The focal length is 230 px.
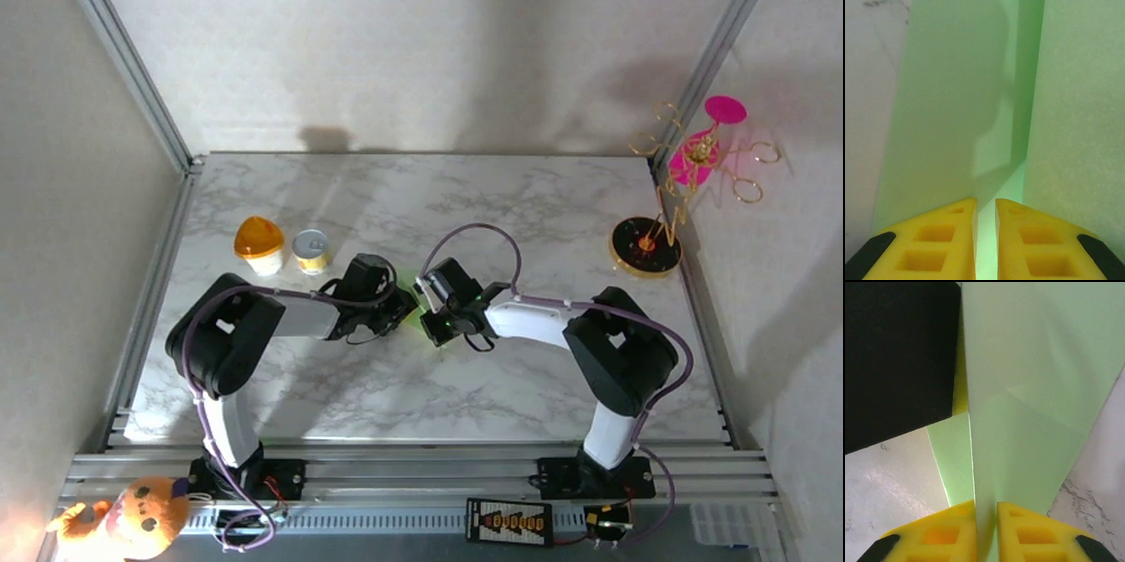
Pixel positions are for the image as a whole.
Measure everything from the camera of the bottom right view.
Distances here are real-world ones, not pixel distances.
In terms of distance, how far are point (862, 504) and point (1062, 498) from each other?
3.85 inches

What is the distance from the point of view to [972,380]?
0.104 metres

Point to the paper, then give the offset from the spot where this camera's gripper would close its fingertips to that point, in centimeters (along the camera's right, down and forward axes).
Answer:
(1034, 369), offset (2.1, -6.0, 1.0)

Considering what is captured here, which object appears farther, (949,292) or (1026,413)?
(1026,413)

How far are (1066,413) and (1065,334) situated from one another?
0.035 metres

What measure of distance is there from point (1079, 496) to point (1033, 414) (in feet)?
0.136

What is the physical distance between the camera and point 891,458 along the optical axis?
11.4 centimetres

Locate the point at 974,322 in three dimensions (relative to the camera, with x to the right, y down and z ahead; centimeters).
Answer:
(-0.5, -4.5, 10.4)

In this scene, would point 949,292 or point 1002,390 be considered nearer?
point 949,292

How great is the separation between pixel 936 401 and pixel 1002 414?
4.6cm

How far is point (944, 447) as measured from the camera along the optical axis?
11.0 cm

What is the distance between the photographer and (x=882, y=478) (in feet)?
0.375

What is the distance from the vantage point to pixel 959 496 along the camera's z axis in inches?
4.22

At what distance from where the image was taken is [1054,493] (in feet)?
0.333

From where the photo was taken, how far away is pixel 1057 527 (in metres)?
0.068

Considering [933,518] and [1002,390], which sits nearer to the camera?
[933,518]

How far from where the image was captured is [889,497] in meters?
0.113

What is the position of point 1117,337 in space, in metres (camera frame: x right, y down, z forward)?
(0.058, -0.037, 0.099)
